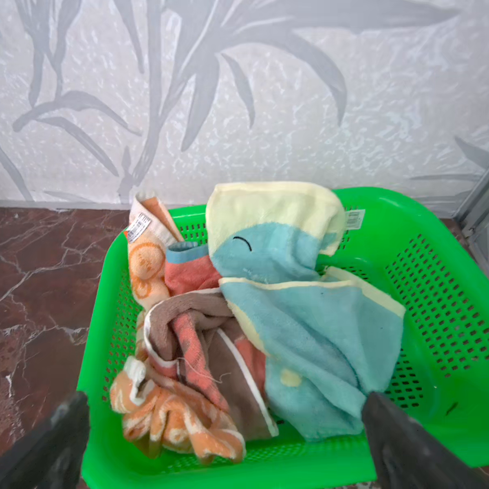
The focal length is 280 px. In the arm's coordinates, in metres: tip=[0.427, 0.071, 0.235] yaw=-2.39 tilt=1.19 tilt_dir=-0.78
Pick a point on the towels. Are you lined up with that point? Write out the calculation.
Towels: pixel (232, 324)
Where the gripper would land if lowered straight down: (235, 458)
Gap right in the image ~ 0.000 m
Gap up in the image ~ 0.115 m
Image right, in the arm's axes = (cos(yaw), sin(yaw)) = (cos(-2.39), sin(-2.39)) = (-0.731, -0.683)
Image up, in the arm's axes = (-sin(yaw), cos(yaw)) = (0.683, -0.731)
Move = gap right * image right + gap up * image up = 0.000 * (-0.731, -0.683) + 0.115 * (0.683, -0.731) = (0.079, -0.084) m
Goal = tip + move = (0.427, 0.071) + (0.079, -0.084) = (0.506, -0.013) m
Length of the move = sqrt(0.079**2 + (-0.084)**2) = 0.115 m
Lined up (within 0.02 m)? 0.115 >= 0.02, so no
